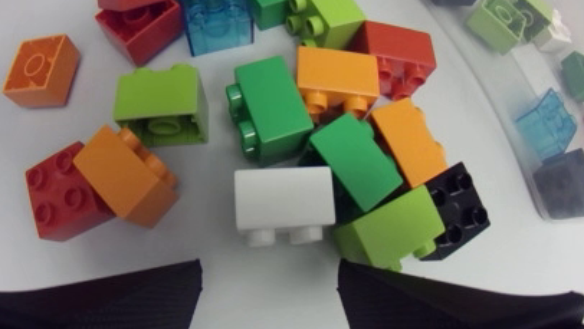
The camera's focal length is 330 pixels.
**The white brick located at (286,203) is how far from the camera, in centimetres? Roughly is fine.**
approximately 10 centimetres

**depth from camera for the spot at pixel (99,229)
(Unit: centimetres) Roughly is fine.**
approximately 12 centimetres

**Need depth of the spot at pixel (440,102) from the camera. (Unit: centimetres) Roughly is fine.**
approximately 16 centimetres

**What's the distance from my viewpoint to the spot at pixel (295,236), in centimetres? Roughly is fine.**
approximately 11 centimetres

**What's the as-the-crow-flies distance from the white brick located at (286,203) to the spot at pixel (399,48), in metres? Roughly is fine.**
approximately 0.08 metres

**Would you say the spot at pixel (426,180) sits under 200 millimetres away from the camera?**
yes

